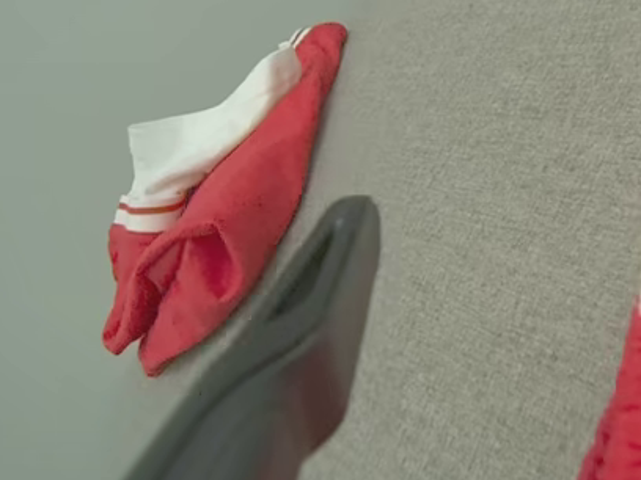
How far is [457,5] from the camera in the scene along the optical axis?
12.89 inches

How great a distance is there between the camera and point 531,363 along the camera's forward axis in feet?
0.621

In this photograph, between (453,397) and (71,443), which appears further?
(71,443)

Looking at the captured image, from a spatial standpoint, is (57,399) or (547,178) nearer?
(547,178)

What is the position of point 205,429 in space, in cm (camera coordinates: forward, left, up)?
(7.9, 1.0, -1.7)

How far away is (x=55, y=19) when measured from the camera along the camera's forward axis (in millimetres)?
844

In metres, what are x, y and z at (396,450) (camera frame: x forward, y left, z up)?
(0.223, -0.022, -0.058)

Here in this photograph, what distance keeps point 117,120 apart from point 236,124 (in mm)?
502

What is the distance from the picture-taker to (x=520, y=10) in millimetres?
278

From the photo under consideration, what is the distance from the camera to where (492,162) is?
0.802 ft

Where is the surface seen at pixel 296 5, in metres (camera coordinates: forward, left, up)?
(0.920, 0.029, 0.276)

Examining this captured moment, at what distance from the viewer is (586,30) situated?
0.767 feet

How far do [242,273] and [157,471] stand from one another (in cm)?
26.5

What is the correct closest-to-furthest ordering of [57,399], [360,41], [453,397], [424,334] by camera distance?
1. [453,397]
2. [424,334]
3. [360,41]
4. [57,399]

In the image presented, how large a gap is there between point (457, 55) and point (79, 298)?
688 mm

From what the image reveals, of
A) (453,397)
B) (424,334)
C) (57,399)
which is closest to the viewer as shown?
(453,397)

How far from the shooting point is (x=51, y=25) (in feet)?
2.770

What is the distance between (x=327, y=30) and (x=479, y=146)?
0.202 m

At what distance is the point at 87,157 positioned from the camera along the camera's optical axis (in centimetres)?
88.1

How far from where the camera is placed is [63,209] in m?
0.885

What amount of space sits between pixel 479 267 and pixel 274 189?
147mm

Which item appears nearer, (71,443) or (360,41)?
(360,41)
